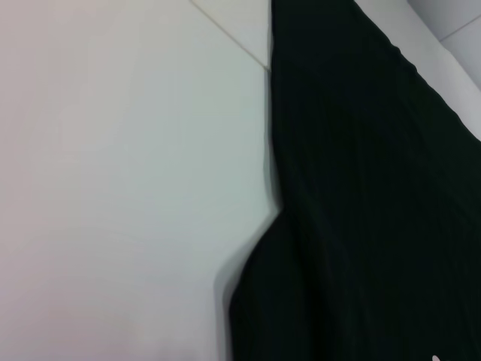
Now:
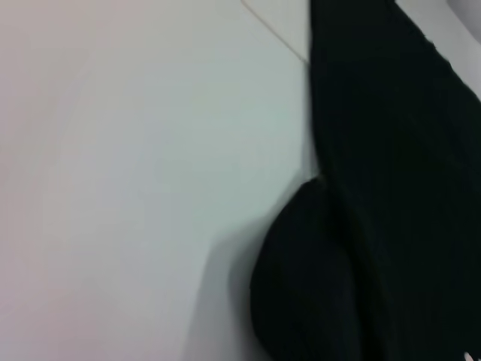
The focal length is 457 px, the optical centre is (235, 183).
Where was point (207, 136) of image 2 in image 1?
[157, 144]
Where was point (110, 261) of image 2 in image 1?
[43, 284]
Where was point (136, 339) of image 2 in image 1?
out of view
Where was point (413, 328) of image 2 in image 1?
[380, 335]
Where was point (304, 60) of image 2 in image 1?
[265, 67]
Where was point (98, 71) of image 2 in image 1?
[32, 78]
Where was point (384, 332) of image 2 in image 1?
[348, 342]
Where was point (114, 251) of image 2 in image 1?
[48, 273]
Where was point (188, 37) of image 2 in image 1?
[137, 41]
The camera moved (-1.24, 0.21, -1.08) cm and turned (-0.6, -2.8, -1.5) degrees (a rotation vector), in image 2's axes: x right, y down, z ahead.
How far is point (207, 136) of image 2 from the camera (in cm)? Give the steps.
In image 1: (157, 144)
Lens distortion: small
Without the rotation = (157, 144) rotated by (0.6, 2.8, 1.5) degrees = (181, 138)
Parallax in x = 181 - 207 = -26 px
Pixels from centre = 181 - 235 = -54 px
Depth = (focal length × move right - pixels from centre × move ahead) / parallax = (457 × (-1.24) - (-54) × (-1.08)) / (-26) = (-566.68 - 58.32) / (-26) = -625 / (-26) = 24.0 cm
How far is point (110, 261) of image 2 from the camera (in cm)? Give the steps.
In image 1: (43, 284)
Lens distortion: small
Without the rotation = (43, 284) rotated by (0.6, 2.8, 1.5) degrees = (67, 272)
Parallax in x = 67 - 110 = -43 px
Pixels from centre = 67 - 235 = -168 px
Depth = (focal length × move right - pixels from centre × move ahead) / parallax = (457 × (-1.24) - (-168) × (-1.08)) / (-43) = (-566.68 - 181.44) / (-43) = -748.12 / (-43) = 17.4 cm
